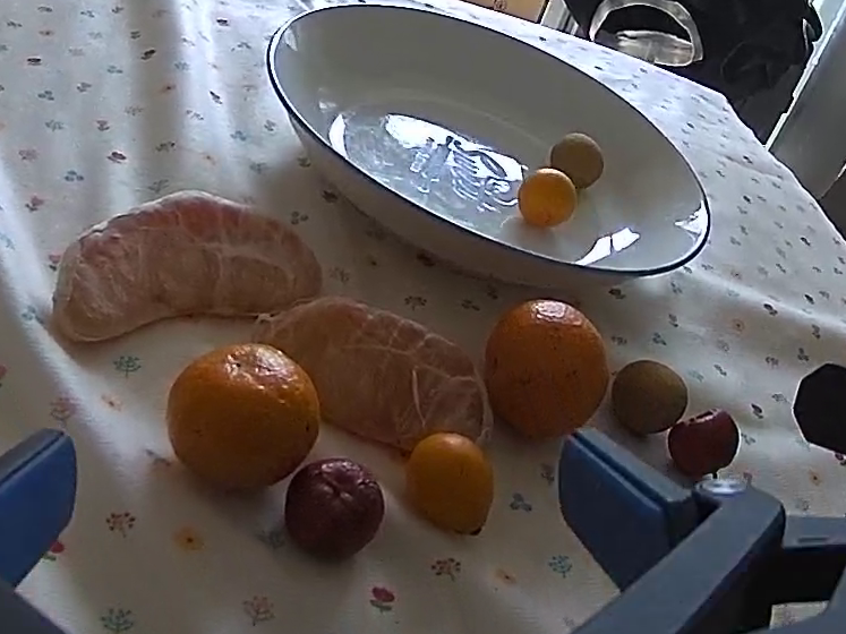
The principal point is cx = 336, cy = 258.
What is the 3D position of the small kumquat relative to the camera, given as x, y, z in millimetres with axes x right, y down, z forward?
(36, 66, 221)
